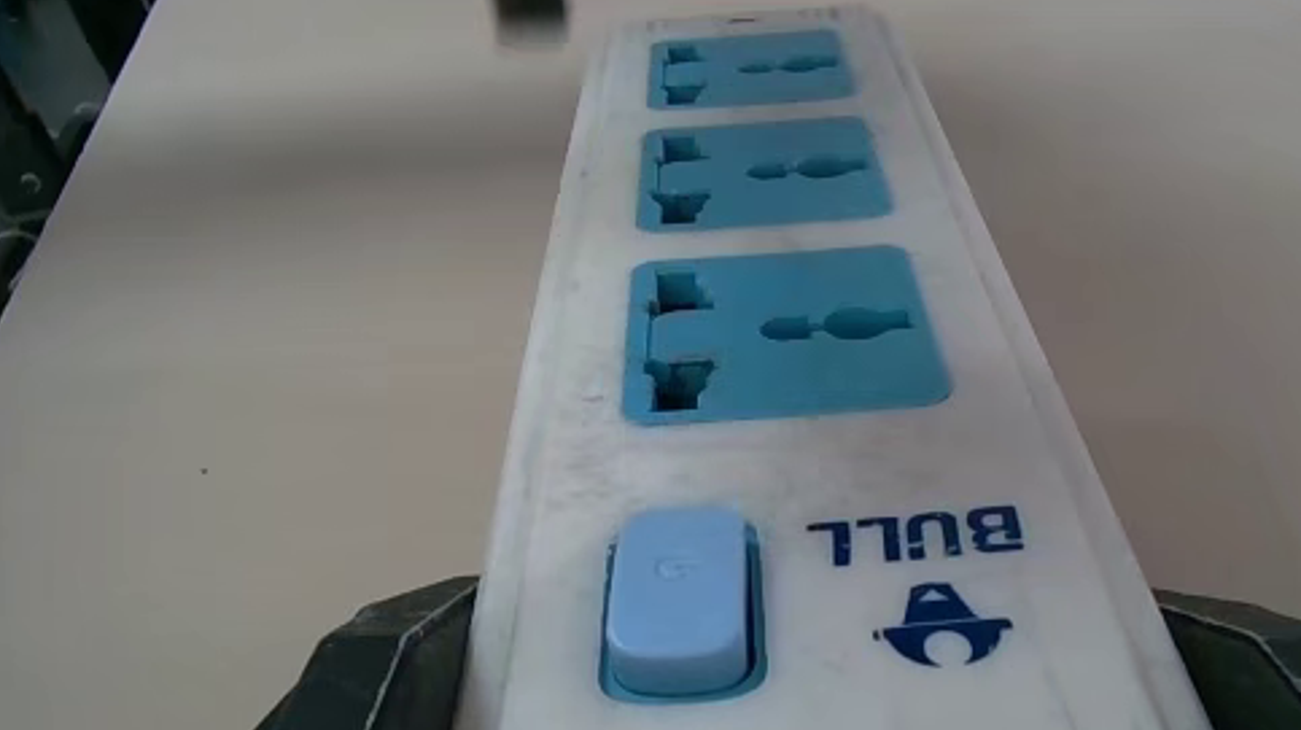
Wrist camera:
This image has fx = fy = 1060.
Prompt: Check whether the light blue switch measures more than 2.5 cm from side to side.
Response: nope

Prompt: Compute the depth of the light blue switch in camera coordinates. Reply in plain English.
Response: From the viewpoint of this photo, the light blue switch is 7.7 cm away.

